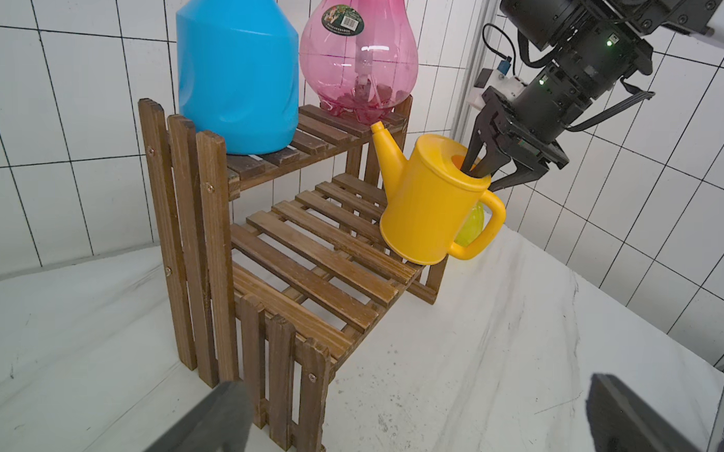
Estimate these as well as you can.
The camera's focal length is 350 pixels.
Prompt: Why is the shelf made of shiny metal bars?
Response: It's made of brown wooden slats.

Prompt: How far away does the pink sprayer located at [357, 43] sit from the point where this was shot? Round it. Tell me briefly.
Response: Maybe 35 centimetres.

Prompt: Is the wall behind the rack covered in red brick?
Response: No, the wall is covered in white tiles.

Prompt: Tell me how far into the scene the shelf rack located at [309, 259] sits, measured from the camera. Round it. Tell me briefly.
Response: 39 centimetres or so.

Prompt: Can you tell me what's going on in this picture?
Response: A black robotic gripper is at a yellow watering can by a wooden slatted rack, which has a blue container and a see-through pink one on its upper shelf.

